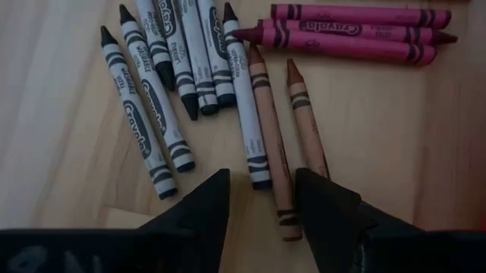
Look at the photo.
Prompt: If this image were shown on a transparent display and viewed from its back, is the brownish crayon at <291, 230> to the right or left of the grey crayon at <161, 175>?
1: right
2: left
Response: 2

Prompt: To give the brownish crayon at <291, 230> more sideways clearance from the grey crayon at <161, 175>, which way should the brownish crayon at <291, 230> be slid in the image, right or left?
1: left
2: right
Response: 2

Prompt: Tearing strips off a print of this image starting at its bottom, which of the grey crayon at <161, 175> or the brownish crayon at <291, 230> is torn away first?
1: the grey crayon
2: the brownish crayon
Response: 2

